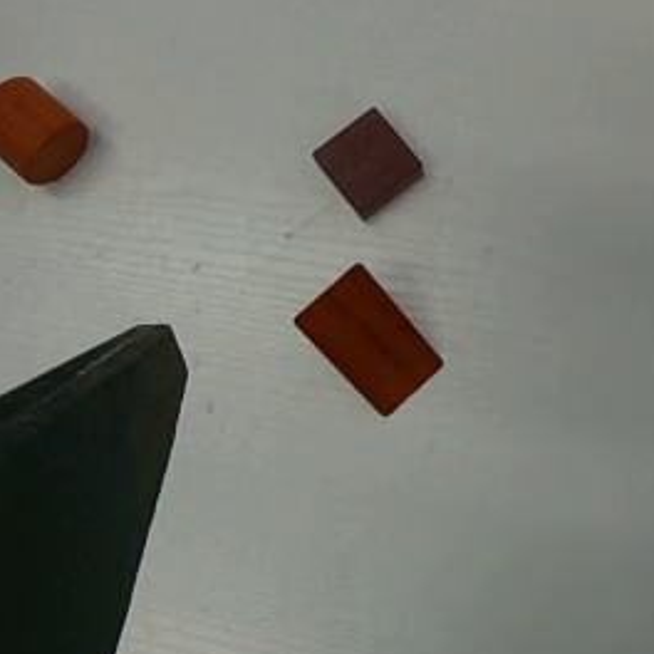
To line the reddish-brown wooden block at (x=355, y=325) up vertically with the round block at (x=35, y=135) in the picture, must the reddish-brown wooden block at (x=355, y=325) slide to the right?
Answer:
no
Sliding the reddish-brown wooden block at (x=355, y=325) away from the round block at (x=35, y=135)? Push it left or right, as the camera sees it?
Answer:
right
